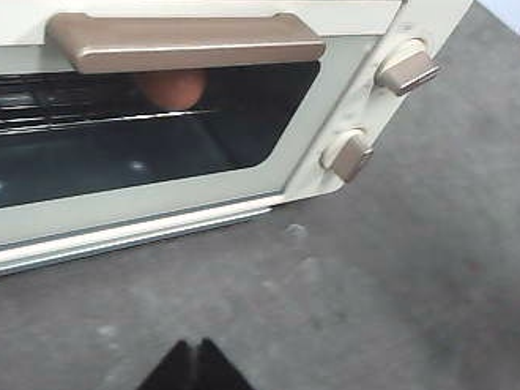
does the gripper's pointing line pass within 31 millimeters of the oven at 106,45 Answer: no
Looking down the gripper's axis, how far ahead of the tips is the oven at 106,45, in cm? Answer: 17.5 centimeters
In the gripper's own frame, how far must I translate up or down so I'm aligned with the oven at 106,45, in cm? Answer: up: 2.5 centimeters
